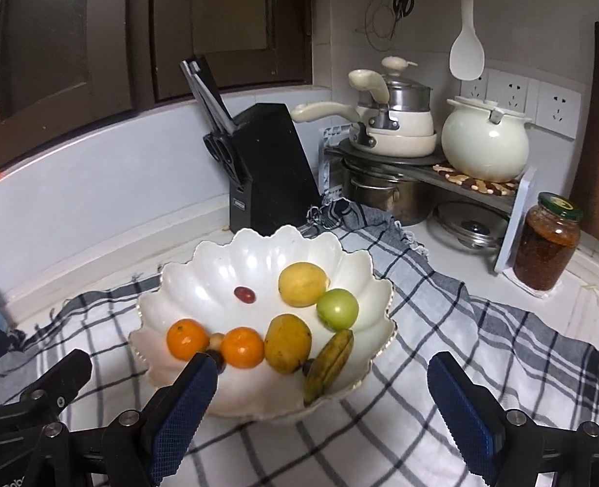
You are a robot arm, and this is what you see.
How far does the checked cloth at (317,482) lie from the point of view of this shot in cm? 19.7 centimetres or so.
How far does the point at (431,334) lie from the point of view of this shot in cm? 32.9 centimetres or so.
How far does the white scalloped bowl at (239,254) lie from the point of view of this shot in cm? 42.0 centimetres or so.
How far does the point at (424,378) lie from the point of view of this shot in cm? 27.9 centimetres or so.
How far does the point at (365,265) lie from the point of view of this shot in cm? 35.6 centimetres or so.
How far does the point at (457,240) lie from the point of view of this shot in cm? 52.1 centimetres or so.
